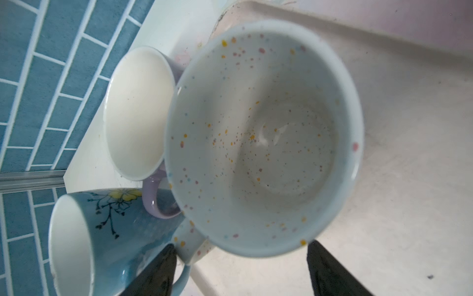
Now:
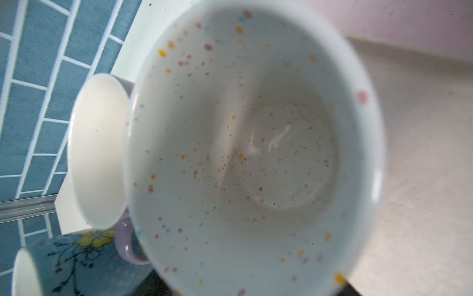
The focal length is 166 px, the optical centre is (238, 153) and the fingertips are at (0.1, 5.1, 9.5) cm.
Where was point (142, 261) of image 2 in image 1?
[165, 215]
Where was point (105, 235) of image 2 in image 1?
[131, 193]
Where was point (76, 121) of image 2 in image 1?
[113, 87]
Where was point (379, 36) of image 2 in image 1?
[383, 30]
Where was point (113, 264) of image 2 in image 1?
[140, 215]
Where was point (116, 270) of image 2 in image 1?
[142, 221]
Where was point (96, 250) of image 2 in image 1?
[125, 203]
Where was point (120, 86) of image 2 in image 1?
[164, 59]
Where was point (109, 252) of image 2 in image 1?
[136, 206]
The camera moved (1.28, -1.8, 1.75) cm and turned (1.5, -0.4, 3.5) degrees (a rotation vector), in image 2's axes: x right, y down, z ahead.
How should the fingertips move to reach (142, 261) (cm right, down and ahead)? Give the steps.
Match in image 1: (165, 215)
Lens distortion: small, but non-square pixels can throw off triangulation
Depth by eye ≈ 12.1 cm
Right of the camera ≈ -7.0 cm
Down from the camera ≈ 7.3 cm
Offset = (right, down, depth) − fingertips = (-7.0, 7.3, 12.1) − (0.1, 5.1, 9.5) = (-7.1, 2.2, 2.6) cm
Would the fingertips close on that exact spot? no
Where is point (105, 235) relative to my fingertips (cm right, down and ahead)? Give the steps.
Match in image 1: (131, 193)
Lens distortion: small
With the camera's turn undone = (131, 193) rotated by (-1.5, 0.4, -3.5) degrees = (135, 204)
Parallax in y = 204 − 235 = -31 px
Pixels from centre = 204 − 153 = 51 px
Depth = (focal length × move down − pixels from centre × move ahead) ÷ parallax = (166 × (-1.8) − 51 × 1.75) ÷ (-31) = (-298.8 − 89.25) ÷ (-31) = -388.05 ÷ (-31) = 12.5 cm
Right of the camera ≈ -10.1 cm
Down from the camera ≈ 5.8 cm
Offset = (right, down, depth) − fingertips = (-10.1, 5.8, 12.5) − (0.1, 5.1, 9.5) = (-10.2, 0.7, 3.0) cm
Would the fingertips close on that exact spot? no
